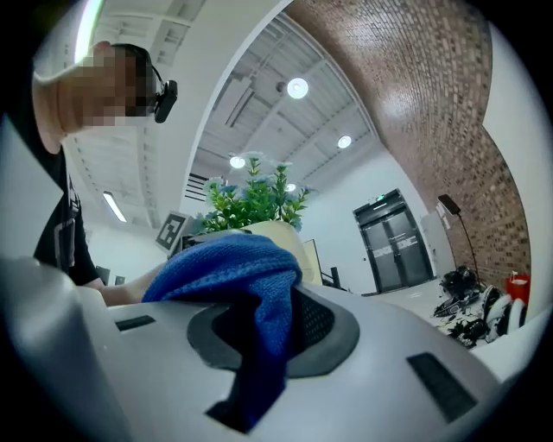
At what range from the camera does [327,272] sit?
4.998 m

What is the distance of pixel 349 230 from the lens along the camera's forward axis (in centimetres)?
476.1

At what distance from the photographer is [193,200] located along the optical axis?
9.475 ft

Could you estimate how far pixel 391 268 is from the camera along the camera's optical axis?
338.4 centimetres

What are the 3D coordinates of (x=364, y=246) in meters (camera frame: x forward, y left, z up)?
(4.222, -3.251, -1.078)

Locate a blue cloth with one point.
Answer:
(246,281)

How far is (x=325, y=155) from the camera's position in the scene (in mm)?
5611

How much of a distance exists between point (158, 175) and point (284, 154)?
502.6cm

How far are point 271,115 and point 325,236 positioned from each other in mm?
5103

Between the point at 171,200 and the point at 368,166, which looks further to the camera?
the point at 368,166

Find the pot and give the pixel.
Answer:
(280, 232)

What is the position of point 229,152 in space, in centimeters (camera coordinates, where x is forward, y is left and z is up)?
(500.3, 197.4, 275.1)

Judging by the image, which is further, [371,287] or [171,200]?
[371,287]

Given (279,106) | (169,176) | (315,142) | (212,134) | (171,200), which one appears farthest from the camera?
(315,142)

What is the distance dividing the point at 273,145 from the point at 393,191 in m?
4.935

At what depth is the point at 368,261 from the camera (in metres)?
3.990

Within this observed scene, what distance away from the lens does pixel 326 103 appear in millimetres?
3481

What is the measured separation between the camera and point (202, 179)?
3386 mm

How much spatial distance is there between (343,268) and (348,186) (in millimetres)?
3381
